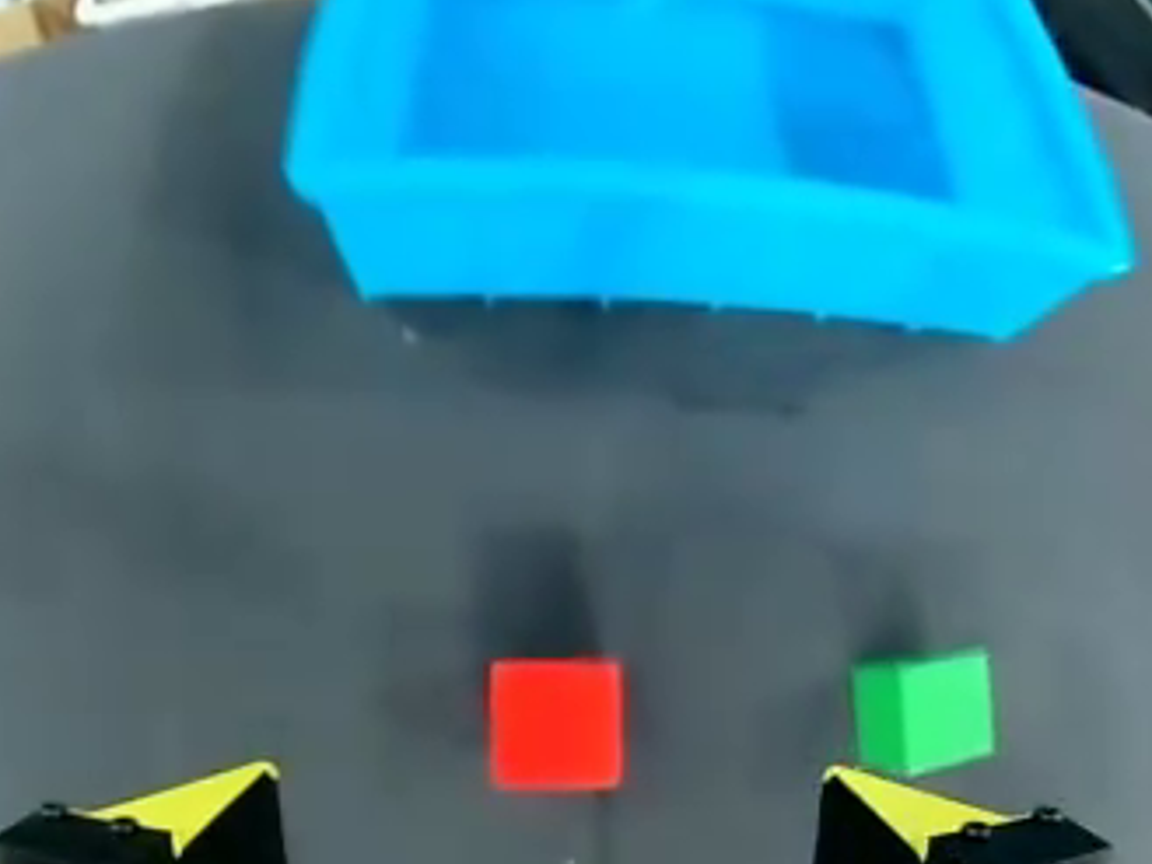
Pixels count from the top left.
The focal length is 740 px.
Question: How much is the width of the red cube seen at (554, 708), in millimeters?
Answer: Roughly 30 millimeters.

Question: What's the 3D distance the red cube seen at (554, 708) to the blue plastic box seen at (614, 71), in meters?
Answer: That's roughly 0.216 meters.

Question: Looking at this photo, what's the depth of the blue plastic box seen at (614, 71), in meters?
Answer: 0.233 meters, roughly.

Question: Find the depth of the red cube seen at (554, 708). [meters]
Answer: It's about 0.167 meters away.

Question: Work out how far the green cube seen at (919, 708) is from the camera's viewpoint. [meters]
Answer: It's roughly 0.172 meters from the lens.

